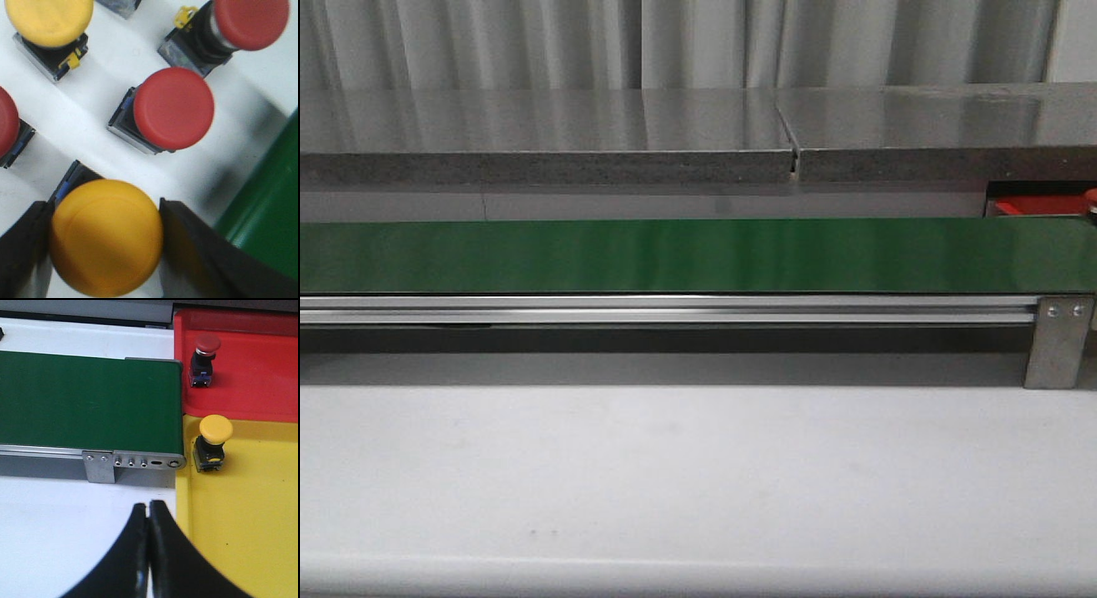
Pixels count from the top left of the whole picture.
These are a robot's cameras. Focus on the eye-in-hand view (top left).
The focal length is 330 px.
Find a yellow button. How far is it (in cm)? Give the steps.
Position in the image: (104, 233)
Opposite edges: (80, 292), (125, 181)
Apparent size = sqrt((125 - 80)^2 + (292 - 181)^2) = 120 px
Physical size ≈ 3.9 cm
Depth = focal length * physical size / apparent size = 330 * 3.9 / 120 = 10.7 cm
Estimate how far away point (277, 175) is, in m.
0.166
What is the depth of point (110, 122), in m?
0.209
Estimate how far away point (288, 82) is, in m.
0.243
